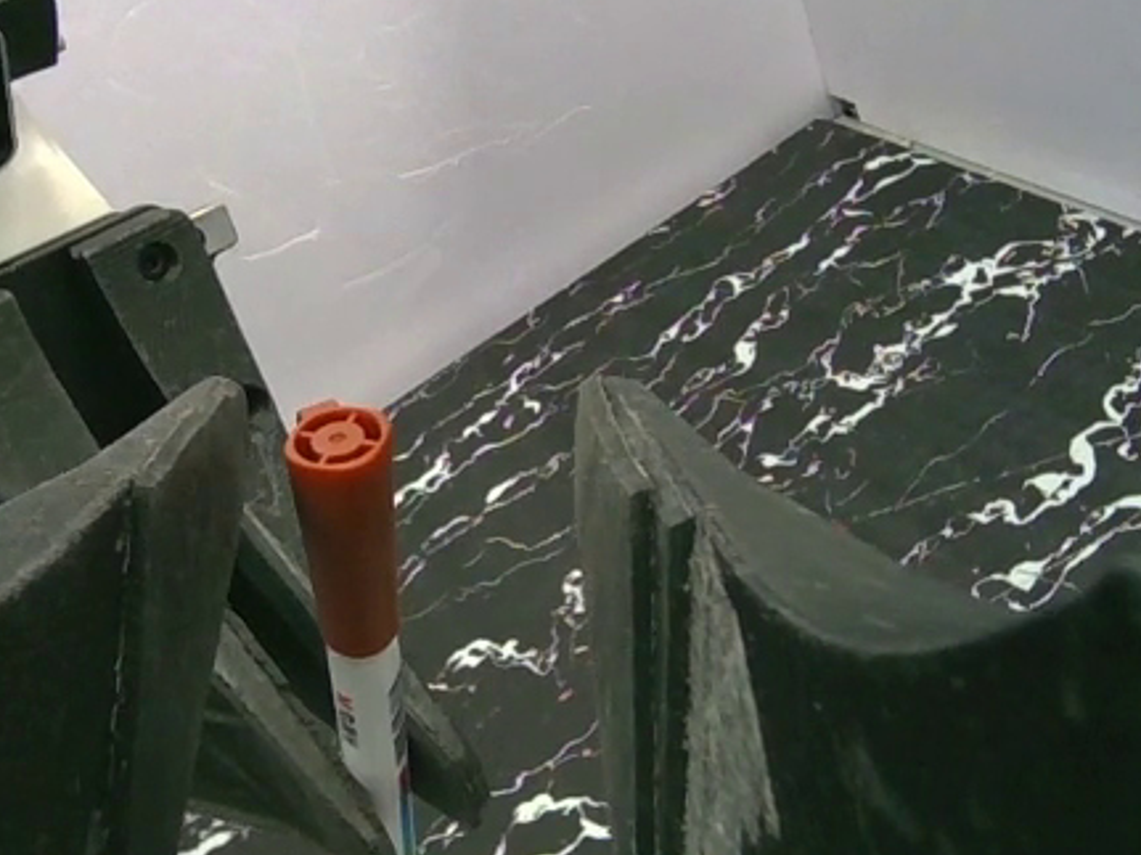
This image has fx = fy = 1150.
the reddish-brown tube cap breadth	1.1 cm
